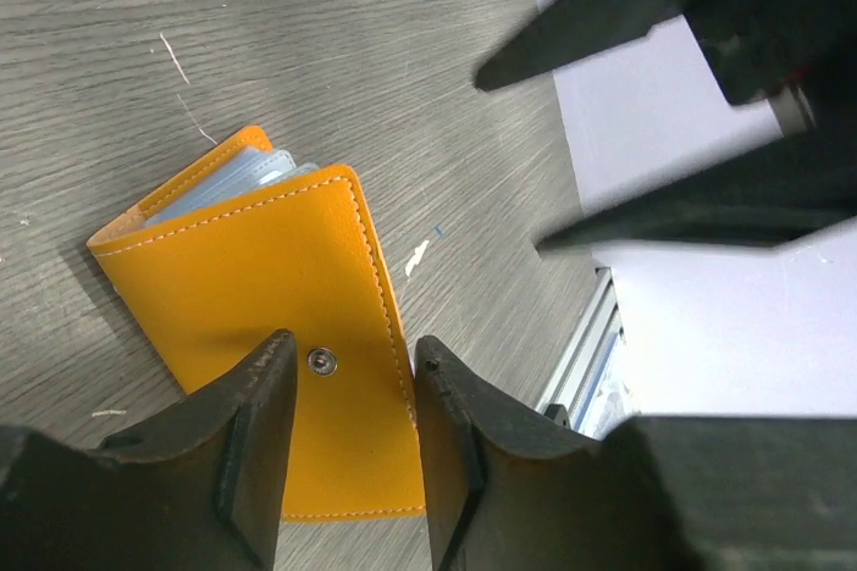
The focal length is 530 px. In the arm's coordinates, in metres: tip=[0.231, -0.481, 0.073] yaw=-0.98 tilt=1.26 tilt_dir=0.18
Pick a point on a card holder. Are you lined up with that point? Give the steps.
Card holder: at (263, 262)
Spot straight below the gripper: (352, 344)
Offset right in the picture ≈ -0.026 m
Offset up in the picture ≈ 0.020 m
Picture right, in the arm's axes = (cos(yaw), sin(yaw)) = (cos(-0.98), sin(-0.98)) = (0.557, -0.830)
Picture up, in the arm's axes = (-sin(yaw), cos(yaw)) = (0.830, 0.557)
Move = offset right × picture right + offset up × picture up = -0.026 × (0.557, -0.830) + 0.020 × (0.830, 0.557) = (0.002, 0.033) m
Goal = tip + move = (0.231, -0.481) + (0.002, 0.033) = (0.233, -0.448) m
Distance to move = √(0.002² + 0.033²) = 0.033 m
Lined up (within 0.02 m)? 0.033 ≥ 0.02, so no
